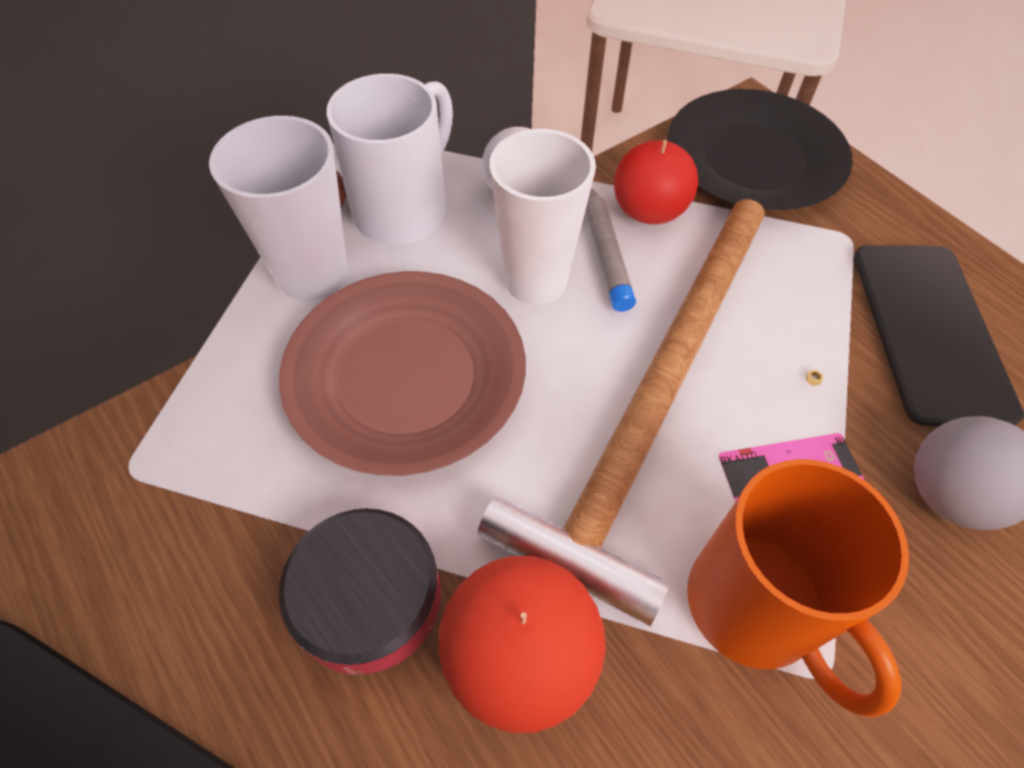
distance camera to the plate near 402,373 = 0.491m
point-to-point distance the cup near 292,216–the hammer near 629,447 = 0.255m
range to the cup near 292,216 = 0.449m
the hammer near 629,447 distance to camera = 0.438m
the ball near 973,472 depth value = 0.397m
